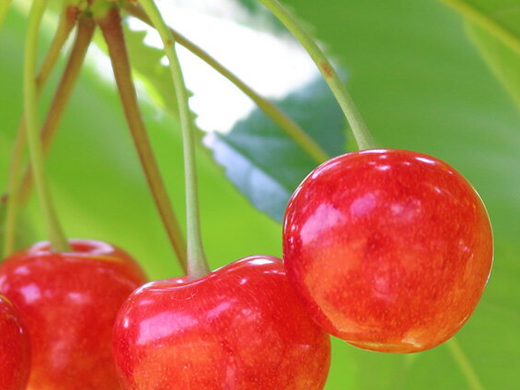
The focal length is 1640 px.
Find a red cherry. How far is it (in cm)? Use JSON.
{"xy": [221, 358], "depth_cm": 16.7}
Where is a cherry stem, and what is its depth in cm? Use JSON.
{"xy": [184, 120], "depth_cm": 18.1}
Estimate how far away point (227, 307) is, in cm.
16.9
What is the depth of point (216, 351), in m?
0.168
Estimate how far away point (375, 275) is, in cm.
16.1
